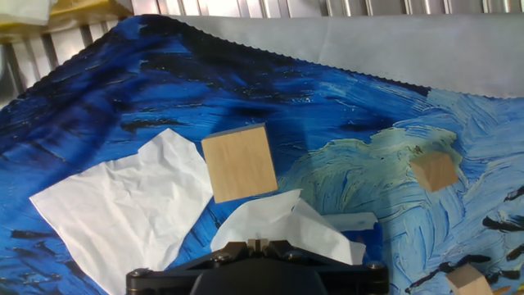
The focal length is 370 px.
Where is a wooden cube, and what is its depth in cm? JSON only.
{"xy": [431, 166], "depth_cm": 36.6}
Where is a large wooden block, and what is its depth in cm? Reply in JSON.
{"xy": [237, 154], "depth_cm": 33.1}
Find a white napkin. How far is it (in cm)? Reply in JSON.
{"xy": [123, 210], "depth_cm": 38.7}
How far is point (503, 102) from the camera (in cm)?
38.8
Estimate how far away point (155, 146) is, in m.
0.380
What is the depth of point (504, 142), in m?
0.394
